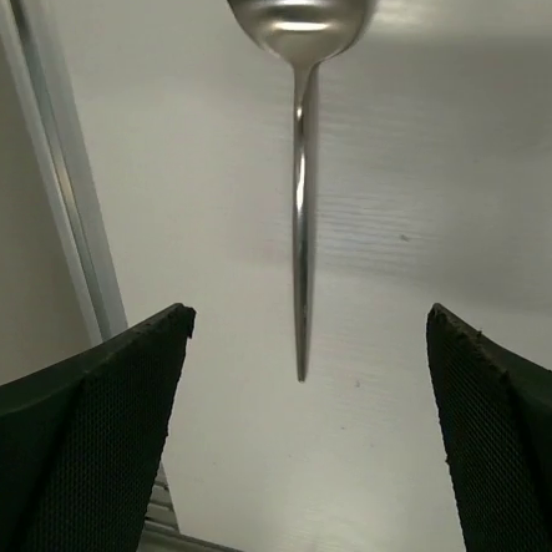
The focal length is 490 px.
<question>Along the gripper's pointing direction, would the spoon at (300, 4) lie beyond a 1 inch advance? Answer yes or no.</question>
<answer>yes</answer>
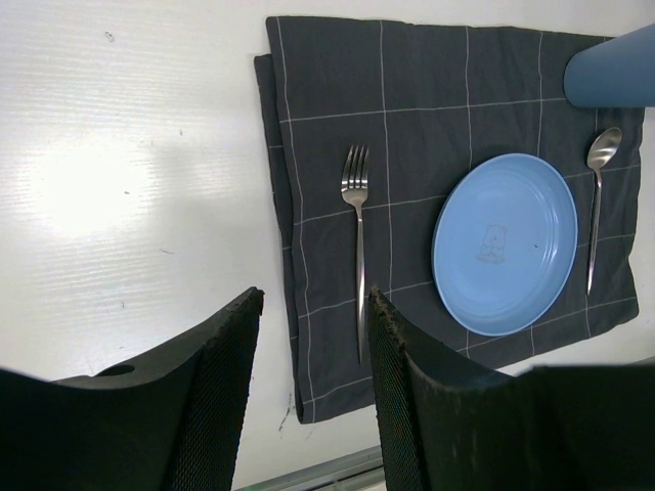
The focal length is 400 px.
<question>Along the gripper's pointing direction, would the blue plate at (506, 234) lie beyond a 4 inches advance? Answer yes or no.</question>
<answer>yes</answer>
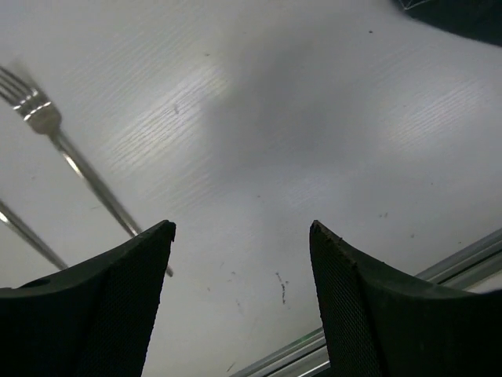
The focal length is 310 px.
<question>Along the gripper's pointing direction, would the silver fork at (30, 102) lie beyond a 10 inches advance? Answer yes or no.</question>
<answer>no</answer>
